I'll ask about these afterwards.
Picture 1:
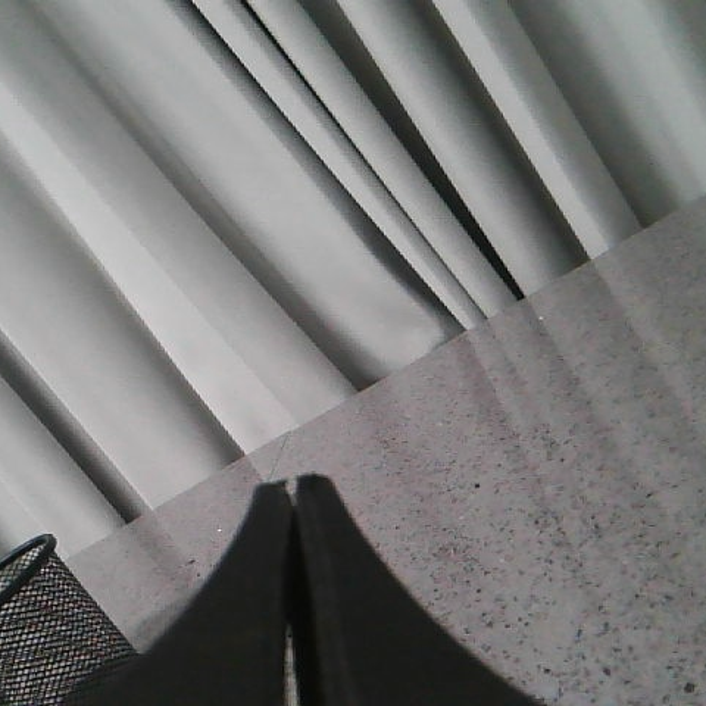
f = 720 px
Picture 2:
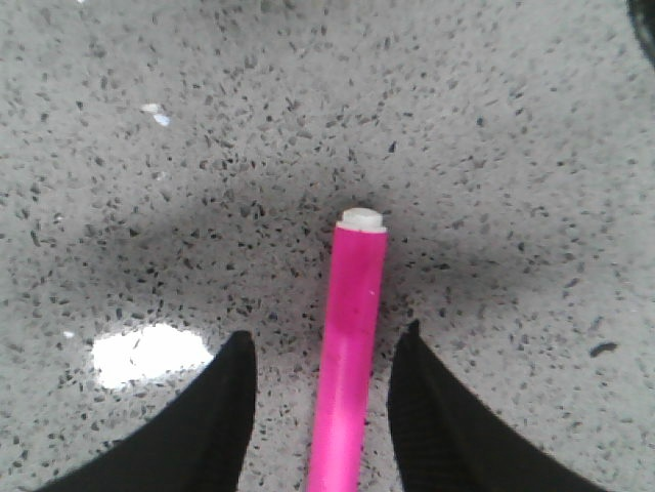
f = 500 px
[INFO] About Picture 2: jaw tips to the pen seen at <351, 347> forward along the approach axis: 3.1 centimetres
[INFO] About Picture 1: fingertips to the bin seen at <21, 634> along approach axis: 21.2 centimetres
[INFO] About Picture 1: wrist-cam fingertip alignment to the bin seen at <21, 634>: 14.6 centimetres left / 21.5 centimetres down
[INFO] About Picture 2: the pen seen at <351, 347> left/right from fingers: 0.8 centimetres right
